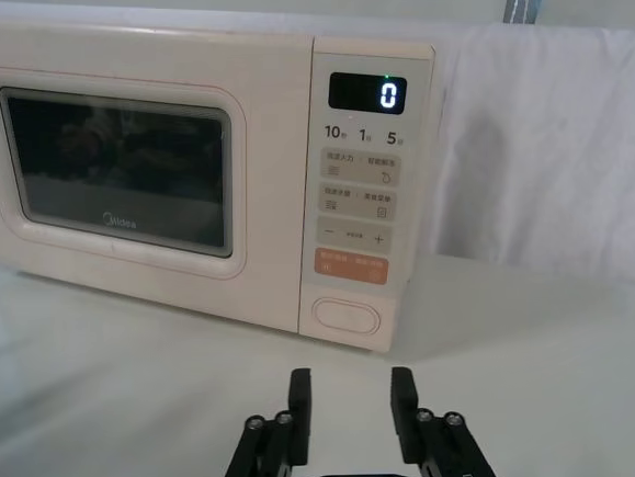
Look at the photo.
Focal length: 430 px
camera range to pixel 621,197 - 22.9in.
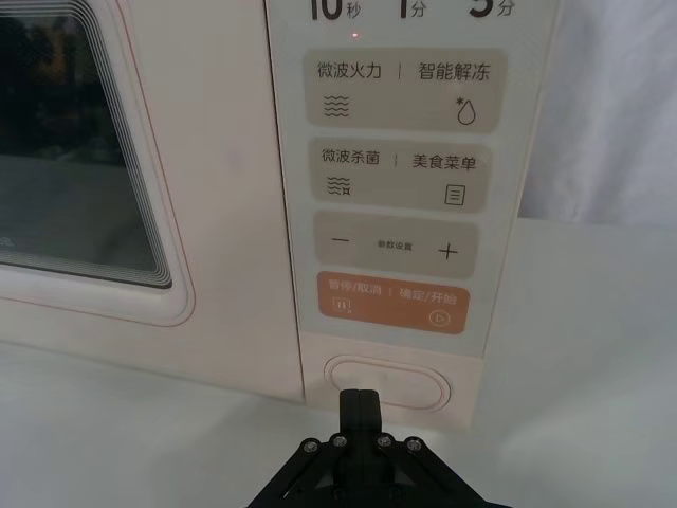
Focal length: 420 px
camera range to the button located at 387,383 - 7.5in.
